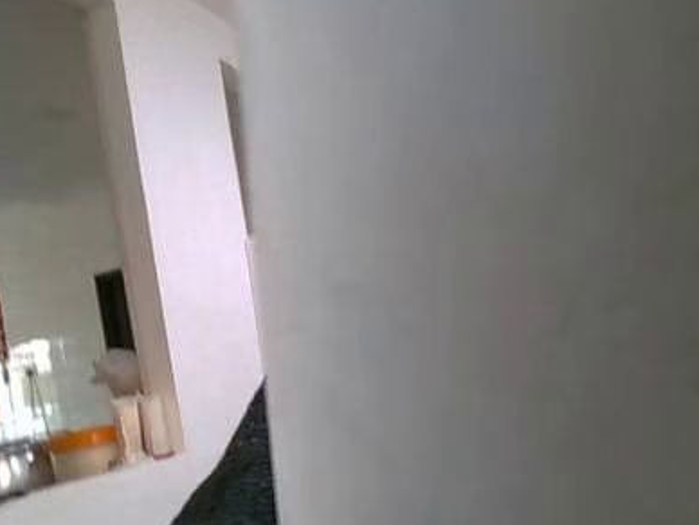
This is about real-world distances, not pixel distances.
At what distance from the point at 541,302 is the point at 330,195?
17 millimetres

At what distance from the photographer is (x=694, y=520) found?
0.053 metres

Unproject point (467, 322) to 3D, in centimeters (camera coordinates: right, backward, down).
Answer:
(0.9, -5.2, 0.4)

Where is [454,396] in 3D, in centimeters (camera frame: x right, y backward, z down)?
(0.8, -5.3, 1.0)

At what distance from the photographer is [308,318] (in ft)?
0.192

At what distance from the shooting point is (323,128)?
54 mm

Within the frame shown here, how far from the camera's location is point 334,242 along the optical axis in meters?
0.055

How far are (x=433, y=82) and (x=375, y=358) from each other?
0.020 m

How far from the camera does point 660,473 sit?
0.170 feet

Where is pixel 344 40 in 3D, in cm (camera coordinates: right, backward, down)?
(0.0, -5.2, -1.5)

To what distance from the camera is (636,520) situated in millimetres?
53

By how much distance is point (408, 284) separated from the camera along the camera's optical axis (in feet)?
0.174

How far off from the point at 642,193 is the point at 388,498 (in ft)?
0.100

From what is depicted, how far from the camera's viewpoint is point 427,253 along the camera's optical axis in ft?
0.170

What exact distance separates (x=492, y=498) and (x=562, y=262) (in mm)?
19

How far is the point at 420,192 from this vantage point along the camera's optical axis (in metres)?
0.051
